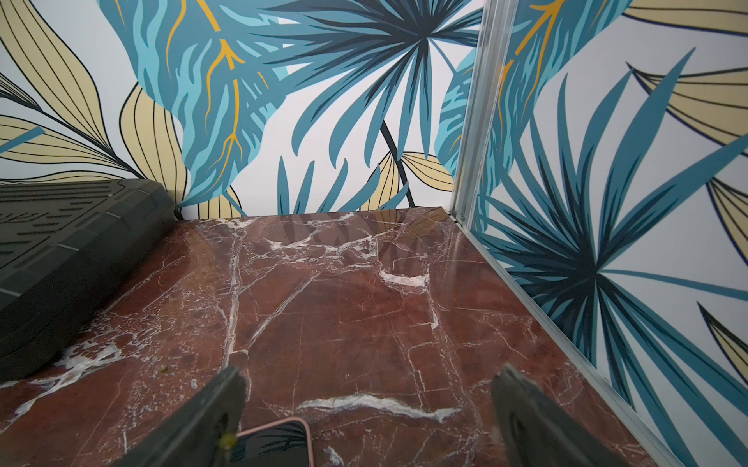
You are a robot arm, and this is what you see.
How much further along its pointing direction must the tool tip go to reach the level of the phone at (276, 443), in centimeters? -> The phone at (276, 443) is 3.9 centimeters ahead.
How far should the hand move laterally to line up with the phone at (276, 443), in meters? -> 0.064 meters left, approximately.
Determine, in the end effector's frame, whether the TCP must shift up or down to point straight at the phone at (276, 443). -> You'd move down.
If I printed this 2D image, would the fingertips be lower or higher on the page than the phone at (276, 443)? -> The fingertips are higher in the 2D image.
